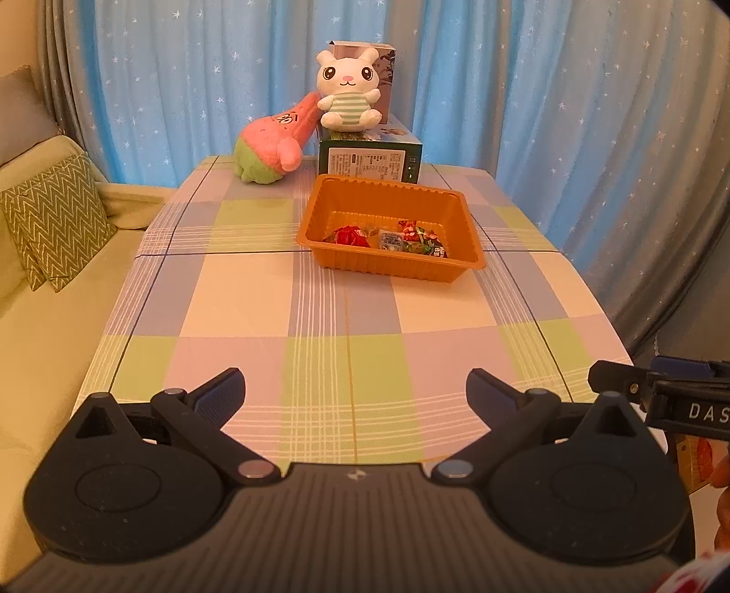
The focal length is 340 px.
Question: I need the width of the orange tray at pixel [338, 200]. Report lengths in cm.
Answer: 27.1cm

Question: depth from camera for the orange tray at pixel [338, 200]
Report lengths in cm.
Answer: 61.9cm

Question: Give an estimate of the distance between the white rabbit plush at pixel [348, 83] and the green box at pixel [386, 153]. Report lengths in cm.
Answer: 16.0cm

